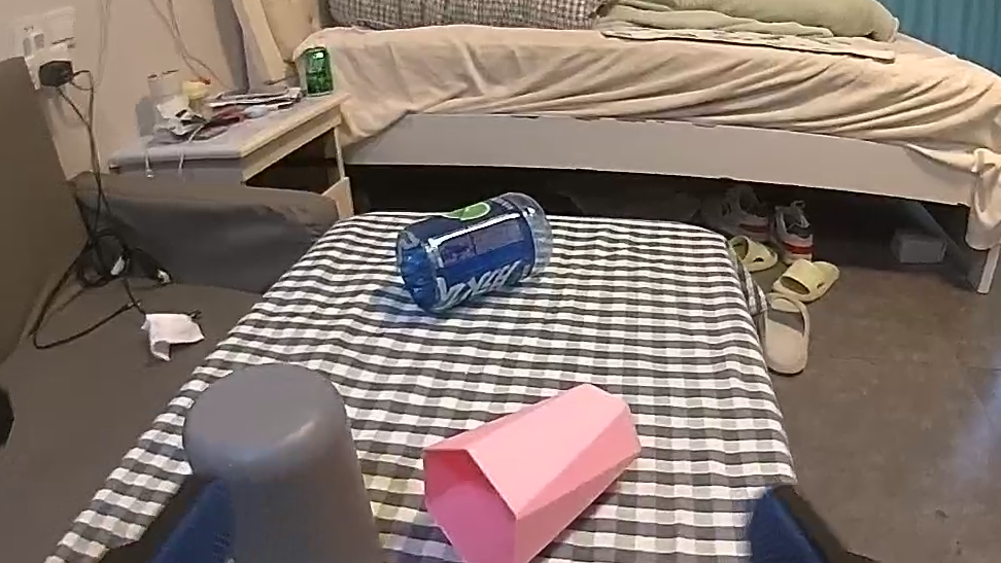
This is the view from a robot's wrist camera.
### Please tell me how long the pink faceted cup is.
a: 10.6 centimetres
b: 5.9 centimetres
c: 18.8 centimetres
a: 10.6 centimetres

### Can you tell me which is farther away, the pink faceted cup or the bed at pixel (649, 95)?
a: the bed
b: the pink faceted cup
a: the bed

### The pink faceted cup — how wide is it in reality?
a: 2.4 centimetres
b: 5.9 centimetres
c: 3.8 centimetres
b: 5.9 centimetres

